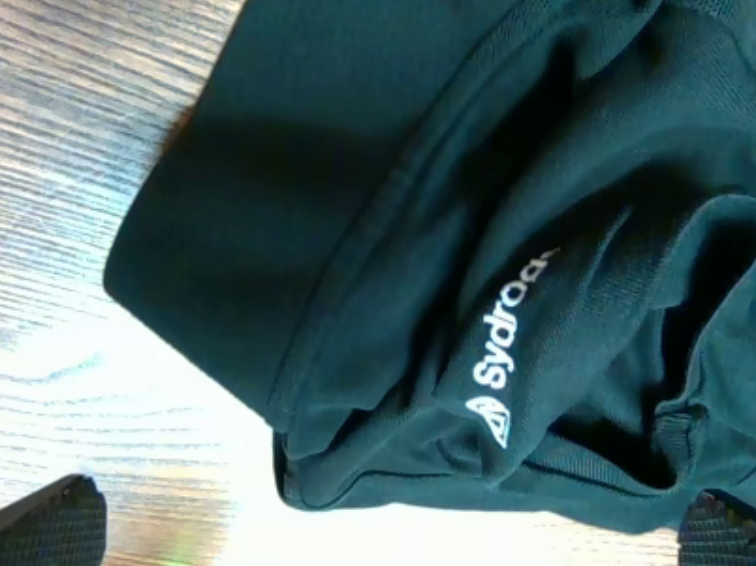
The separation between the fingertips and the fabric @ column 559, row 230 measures eight centimetres.
